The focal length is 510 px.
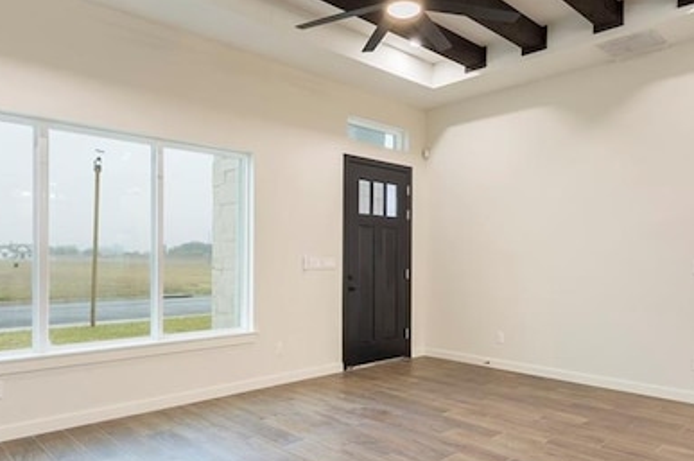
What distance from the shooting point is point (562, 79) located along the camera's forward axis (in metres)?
5.65

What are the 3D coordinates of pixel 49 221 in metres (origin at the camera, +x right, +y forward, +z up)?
(-2.32, 4.04, 0.06)

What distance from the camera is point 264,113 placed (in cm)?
531

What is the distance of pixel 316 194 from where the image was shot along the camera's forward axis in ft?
18.8

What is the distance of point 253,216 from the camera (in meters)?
5.20

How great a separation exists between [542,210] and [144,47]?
4.36m

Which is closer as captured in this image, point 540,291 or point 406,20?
point 406,20

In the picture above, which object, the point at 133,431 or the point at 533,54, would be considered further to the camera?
the point at 533,54

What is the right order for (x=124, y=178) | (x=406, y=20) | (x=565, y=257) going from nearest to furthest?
(x=406, y=20) → (x=124, y=178) → (x=565, y=257)

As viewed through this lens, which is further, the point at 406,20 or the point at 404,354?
the point at 404,354

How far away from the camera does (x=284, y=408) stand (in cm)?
439

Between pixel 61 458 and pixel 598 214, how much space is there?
5.21 m

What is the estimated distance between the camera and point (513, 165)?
605cm

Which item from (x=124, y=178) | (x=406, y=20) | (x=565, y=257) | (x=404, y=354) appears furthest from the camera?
(x=404, y=354)

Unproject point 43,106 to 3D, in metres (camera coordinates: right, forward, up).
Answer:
(-2.29, 3.97, 0.92)

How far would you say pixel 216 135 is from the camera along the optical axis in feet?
16.2

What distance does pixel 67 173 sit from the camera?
4.21 meters

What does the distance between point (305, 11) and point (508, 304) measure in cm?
388

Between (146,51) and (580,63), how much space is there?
425 cm

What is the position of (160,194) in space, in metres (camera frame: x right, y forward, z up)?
(-1.69, 4.69, 0.31)

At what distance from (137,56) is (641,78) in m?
4.72

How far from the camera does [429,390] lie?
5002mm

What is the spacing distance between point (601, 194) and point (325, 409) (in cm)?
358
